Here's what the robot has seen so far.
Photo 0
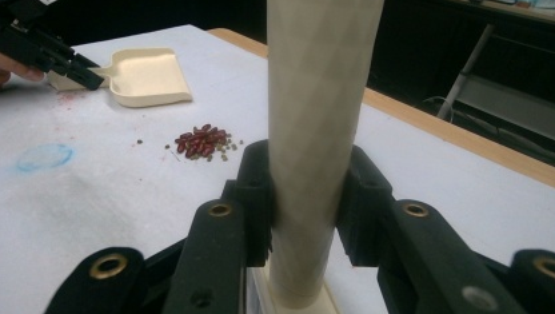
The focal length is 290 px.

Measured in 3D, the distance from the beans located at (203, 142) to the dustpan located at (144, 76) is 19.7cm.
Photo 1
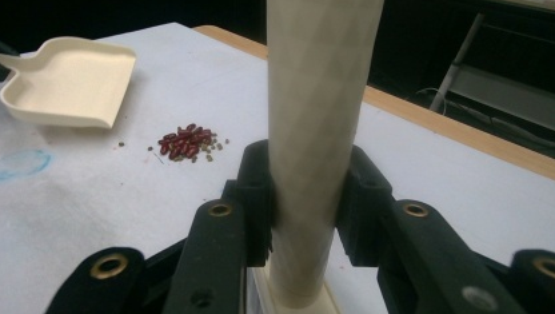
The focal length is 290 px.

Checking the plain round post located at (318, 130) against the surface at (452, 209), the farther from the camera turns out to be the surface at (452, 209).
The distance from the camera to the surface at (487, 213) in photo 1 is 29.0cm.
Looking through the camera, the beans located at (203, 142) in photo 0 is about 34.6cm away.
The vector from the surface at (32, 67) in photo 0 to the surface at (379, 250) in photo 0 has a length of 45.4cm.
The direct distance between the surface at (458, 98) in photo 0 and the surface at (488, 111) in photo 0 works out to 15.4cm.
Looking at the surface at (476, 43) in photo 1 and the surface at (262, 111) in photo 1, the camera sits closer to the surface at (262, 111) in photo 1.
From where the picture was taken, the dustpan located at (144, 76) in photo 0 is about 45.6cm away.
